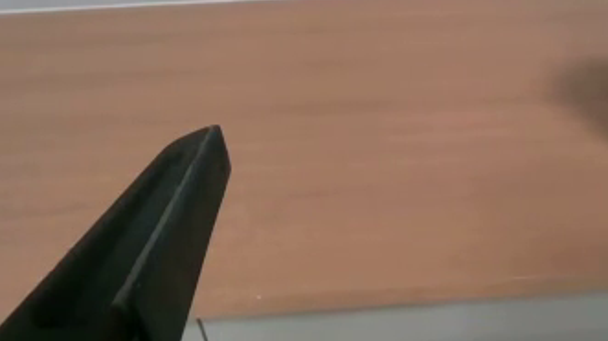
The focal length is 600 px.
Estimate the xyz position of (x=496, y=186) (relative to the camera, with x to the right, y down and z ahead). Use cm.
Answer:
(16.0, 1.3, 47.7)

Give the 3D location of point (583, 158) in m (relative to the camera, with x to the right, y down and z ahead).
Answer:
(0.245, -0.011, 0.492)

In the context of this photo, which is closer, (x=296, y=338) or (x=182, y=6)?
(x=296, y=338)

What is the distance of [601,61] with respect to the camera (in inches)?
24.74

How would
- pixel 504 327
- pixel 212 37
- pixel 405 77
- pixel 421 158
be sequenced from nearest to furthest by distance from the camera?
pixel 504 327, pixel 421 158, pixel 405 77, pixel 212 37

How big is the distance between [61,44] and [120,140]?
0.874ft

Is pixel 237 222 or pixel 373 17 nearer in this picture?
pixel 237 222

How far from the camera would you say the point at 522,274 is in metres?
0.399

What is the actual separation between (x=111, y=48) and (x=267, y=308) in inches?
18.92

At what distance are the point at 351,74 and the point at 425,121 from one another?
12.5cm

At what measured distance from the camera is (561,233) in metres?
0.424

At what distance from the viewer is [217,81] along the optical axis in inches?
26.62

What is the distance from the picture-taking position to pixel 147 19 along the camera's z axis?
0.842m

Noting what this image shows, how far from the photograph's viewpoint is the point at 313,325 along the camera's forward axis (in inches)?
16.76

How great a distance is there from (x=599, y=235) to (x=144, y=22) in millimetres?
643

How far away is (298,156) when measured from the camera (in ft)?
1.784

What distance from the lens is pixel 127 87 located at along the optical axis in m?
0.684

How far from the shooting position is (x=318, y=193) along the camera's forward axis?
0.499 metres

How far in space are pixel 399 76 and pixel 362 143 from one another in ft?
0.438

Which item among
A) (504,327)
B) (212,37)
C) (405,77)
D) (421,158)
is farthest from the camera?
(212,37)

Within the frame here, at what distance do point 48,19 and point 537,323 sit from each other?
75.2 cm

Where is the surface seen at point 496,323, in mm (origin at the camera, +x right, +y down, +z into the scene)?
(142, 113, 423)

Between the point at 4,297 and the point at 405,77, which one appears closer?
the point at 4,297
